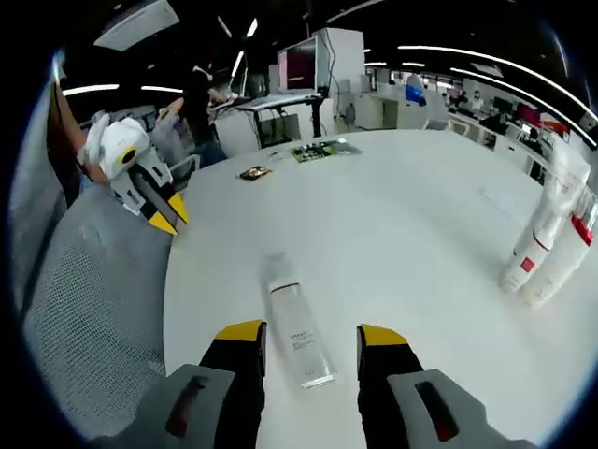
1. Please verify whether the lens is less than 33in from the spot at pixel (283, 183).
Yes.
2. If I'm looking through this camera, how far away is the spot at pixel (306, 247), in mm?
The spot at pixel (306, 247) sits about 224mm away.
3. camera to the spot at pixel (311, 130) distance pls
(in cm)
About 175.1cm.
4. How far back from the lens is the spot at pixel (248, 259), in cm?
21.6cm.
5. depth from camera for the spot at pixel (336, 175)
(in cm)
34.8cm from the camera.
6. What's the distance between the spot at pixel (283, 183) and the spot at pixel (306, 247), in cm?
Straight line: 16.2cm.
